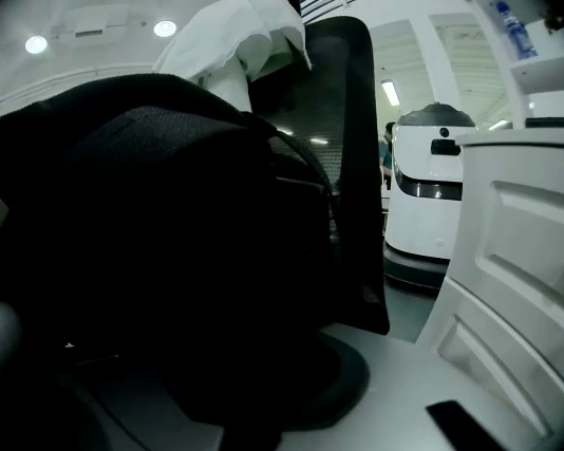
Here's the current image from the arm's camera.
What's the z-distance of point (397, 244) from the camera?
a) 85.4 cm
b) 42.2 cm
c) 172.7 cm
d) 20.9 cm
a
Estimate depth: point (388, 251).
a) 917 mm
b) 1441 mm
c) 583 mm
a
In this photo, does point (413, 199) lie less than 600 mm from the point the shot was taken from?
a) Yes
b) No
b
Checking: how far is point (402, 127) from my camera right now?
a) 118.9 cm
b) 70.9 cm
b
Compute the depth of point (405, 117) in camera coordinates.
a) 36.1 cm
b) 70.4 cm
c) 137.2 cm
b
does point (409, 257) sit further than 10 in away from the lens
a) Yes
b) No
a
